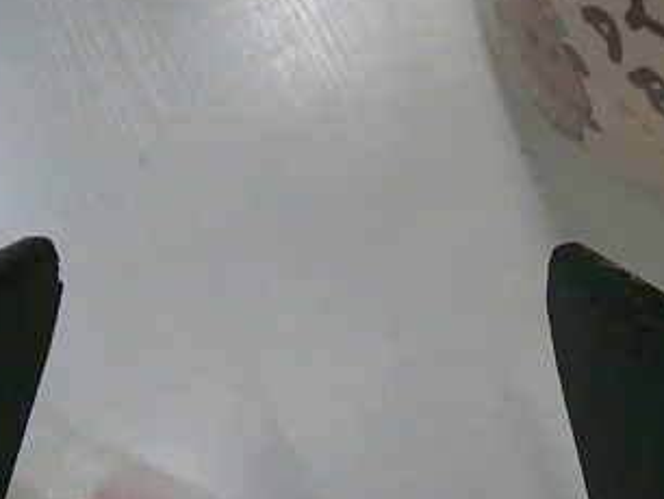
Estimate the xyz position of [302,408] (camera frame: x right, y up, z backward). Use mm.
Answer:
(-12, -65, -363)

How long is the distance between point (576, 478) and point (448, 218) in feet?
0.390

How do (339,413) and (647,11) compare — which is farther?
(339,413)

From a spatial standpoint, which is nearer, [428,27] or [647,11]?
[647,11]

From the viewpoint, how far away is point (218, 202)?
0.360 metres

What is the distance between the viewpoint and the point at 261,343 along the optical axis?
36.3 cm

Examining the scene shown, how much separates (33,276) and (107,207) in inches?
8.97

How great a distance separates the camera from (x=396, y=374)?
0.362 m

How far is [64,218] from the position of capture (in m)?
0.362

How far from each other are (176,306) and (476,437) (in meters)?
0.136

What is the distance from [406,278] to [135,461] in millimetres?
136

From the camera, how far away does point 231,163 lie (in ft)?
1.178

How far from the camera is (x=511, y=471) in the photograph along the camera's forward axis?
362mm

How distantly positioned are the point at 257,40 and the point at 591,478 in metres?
0.267

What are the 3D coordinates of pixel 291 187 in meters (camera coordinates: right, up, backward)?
(-0.017, 0.026, -0.359)

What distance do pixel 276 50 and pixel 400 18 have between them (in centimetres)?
5.4

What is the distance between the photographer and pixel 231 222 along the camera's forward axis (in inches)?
14.19

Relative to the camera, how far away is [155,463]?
14.41 inches

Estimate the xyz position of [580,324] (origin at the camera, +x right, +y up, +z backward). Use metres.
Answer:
(0.038, -0.011, -0.132)

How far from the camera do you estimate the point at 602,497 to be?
12.5 centimetres
